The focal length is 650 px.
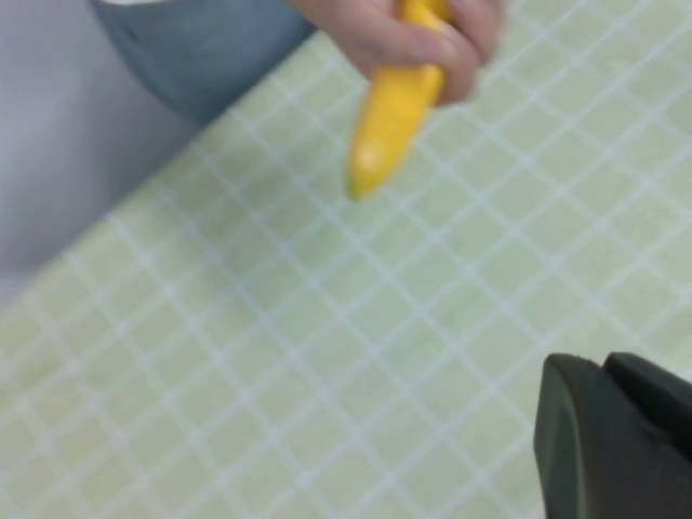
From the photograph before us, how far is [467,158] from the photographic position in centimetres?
56.0

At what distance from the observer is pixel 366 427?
1.612ft

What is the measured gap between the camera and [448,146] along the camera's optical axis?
22.41 inches

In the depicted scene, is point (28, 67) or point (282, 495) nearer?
point (282, 495)

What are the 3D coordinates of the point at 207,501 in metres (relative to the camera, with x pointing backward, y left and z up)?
(-0.495, 0.101, -0.170)

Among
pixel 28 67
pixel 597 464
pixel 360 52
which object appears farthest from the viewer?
pixel 28 67

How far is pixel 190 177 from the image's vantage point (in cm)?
61.7

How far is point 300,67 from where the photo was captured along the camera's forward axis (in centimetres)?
63.8

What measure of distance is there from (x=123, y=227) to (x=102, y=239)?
0.89 inches

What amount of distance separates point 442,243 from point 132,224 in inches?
11.32

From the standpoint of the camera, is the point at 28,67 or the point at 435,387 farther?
the point at 28,67

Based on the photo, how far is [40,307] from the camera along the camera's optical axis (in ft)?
1.96

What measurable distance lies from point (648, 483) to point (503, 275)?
0.45 meters

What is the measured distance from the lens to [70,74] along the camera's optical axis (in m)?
0.75

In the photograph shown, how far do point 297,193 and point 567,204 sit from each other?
0.23 metres

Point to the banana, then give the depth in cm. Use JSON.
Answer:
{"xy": [395, 114], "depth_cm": 34.7}

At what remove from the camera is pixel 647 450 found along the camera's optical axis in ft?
0.26

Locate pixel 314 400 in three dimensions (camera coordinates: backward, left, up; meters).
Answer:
(-0.508, 0.022, -0.098)
